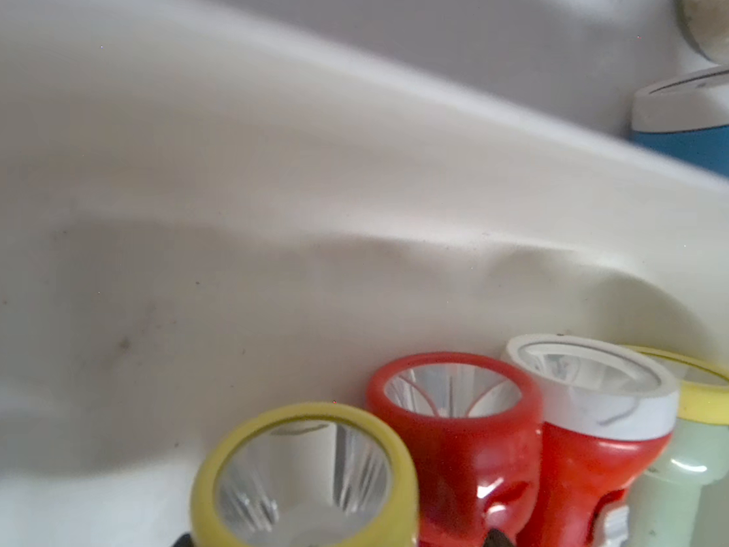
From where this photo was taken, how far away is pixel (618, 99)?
172 mm
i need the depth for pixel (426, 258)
136 mm
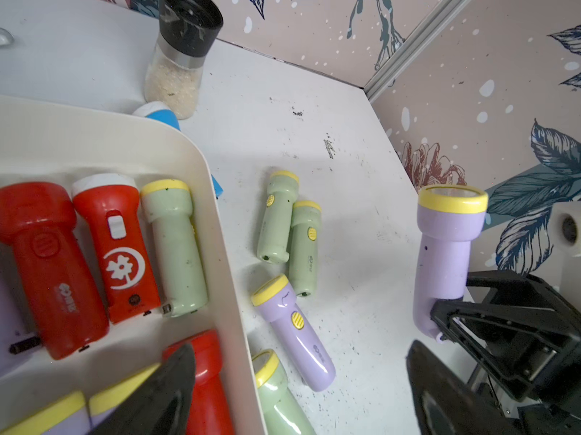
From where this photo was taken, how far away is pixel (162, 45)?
263 mm
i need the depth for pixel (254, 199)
352 mm
